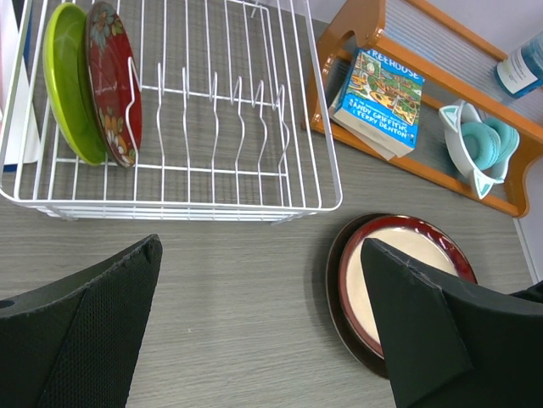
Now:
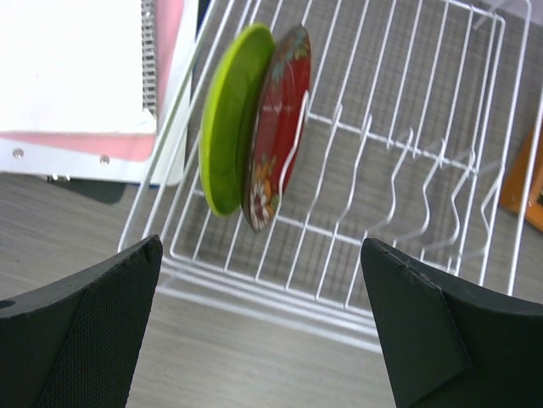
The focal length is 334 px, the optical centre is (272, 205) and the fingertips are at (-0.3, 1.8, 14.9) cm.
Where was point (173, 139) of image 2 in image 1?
[20, 122]
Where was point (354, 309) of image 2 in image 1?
[222, 205]
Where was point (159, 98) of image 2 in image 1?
out of view
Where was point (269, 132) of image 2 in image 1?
[109, 96]
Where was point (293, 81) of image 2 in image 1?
[117, 51]
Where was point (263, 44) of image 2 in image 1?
[81, 18]
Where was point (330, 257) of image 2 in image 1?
[190, 180]
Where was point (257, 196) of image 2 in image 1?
[113, 143]
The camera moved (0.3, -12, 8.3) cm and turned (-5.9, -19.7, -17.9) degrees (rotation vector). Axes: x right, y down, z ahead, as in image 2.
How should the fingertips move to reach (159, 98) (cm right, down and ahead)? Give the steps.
In image 1: out of view, so can't triangulate
Estimated depth ~ 32.9 cm
Right of the camera ~ -11.2 cm
Down from the camera ~ -10.7 cm
From the fingertips = (right, down, depth) - fingertips = (-11.2, -10.7, 32.9) - (-0.3, 1.8, 14.9) = (-10.9, -12.5, 18.0) cm
Between the fingers? no
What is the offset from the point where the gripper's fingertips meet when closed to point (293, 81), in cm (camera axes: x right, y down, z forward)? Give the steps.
In image 1: (117, 51)
Lens distortion: small
Corrected for the turn = (117, 51) rotated by (5.9, 19.7, 17.9) degrees = (293, -3)
Disparity in y = -3 - 81 = -84 px
Pixels from centre = -3 - 205 = -208 px
Depth = (focal length * move down - pixels from centre * move ahead) / disparity = (334 * (-12) - (-208) * 8.3) / (-84) = (-4008 - (-1726.4)) / (-84) = -2281.6 / (-84) = 27.2 cm
Right of the camera = (x - centre x) * depth / focal length = (293 - 272) * 27.2 / 334 = 1.7 cm
Down from the camera = (y - centre y) * depth / focal length = (81 - 205) * 27.2 / 334 = -10.1 cm
From the fingertips = (right, down, depth) - fingertips = (1.7, -10.1, 27.2) - (-0.3, 1.8, 14.9) = (2.0, -11.9, 12.3) cm
Between the fingers? no
